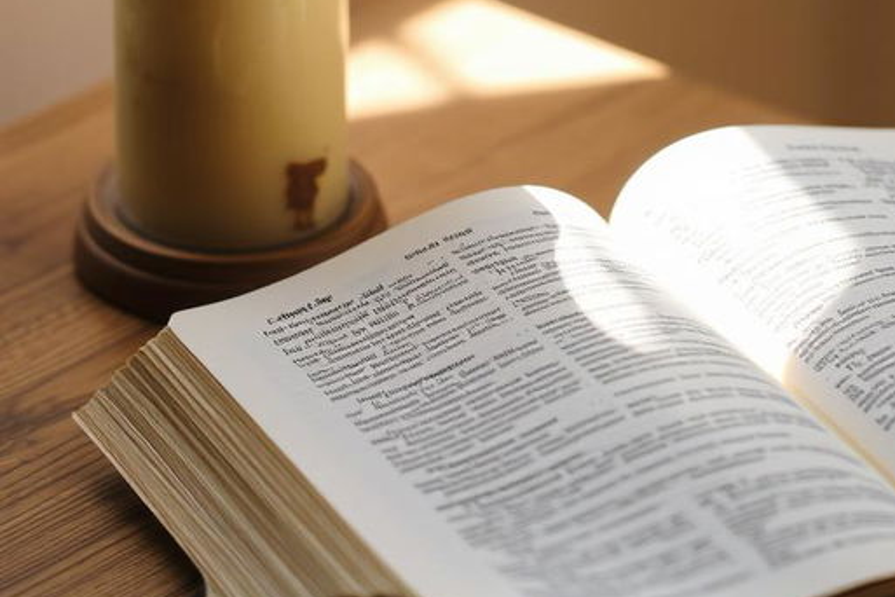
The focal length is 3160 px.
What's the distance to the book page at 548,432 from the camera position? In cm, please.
About 70.6 centimeters
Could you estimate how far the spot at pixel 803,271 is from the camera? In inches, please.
About 30.2 inches
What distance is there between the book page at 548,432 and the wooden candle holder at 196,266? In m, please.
About 0.142 meters
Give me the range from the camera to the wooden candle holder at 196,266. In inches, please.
About 32.0 inches
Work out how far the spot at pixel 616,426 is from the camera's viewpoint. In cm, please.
About 70.1 centimeters
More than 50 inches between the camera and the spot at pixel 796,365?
No
